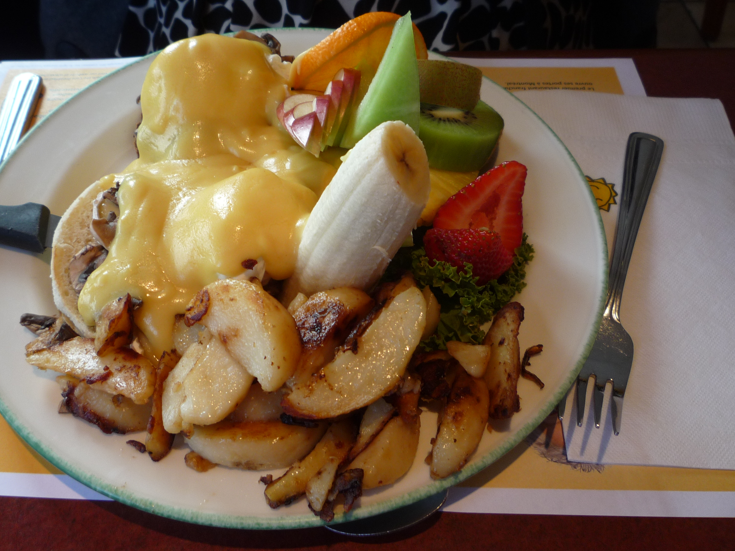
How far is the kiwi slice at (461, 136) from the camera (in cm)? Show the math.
Endpoints: (418, 135), (500, 135)
Actual size ~ 3.8 cm
Size in pixels = 500 - 418 = 82 px
Focal length ~ 770 px
Depth = focal length * actual size / size in pixels = 770 * 3.8 / 82 = 35.7 cm
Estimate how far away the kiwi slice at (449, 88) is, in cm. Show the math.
Endpoints: (419, 84), (481, 84)
Actual size ~ 3.0 cm
Size in pixels = 481 - 419 = 62 px
Depth = focal length * actual size / size in pixels = 770 * 3.0 / 62 = 37.3 cm
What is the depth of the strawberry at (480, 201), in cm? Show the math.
Endpoints: (433, 220), (522, 220)
Actual size ~ 3.8 cm
Size in pixels = 522 - 433 = 89 px
Depth = focal length * actual size / size in pixels = 770 * 3.8 / 89 = 32.9 cm
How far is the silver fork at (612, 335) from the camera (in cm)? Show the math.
Endpoints: (648, 133), (595, 421)
Actual size ~ 12.3 cm
Size in pixels = sqrt((648 - 595)**2 + (421 - 133)**2) = 293 px
Depth = focal length * actual size / size in pixels = 770 * 12.3 / 293 = 32.3 cm
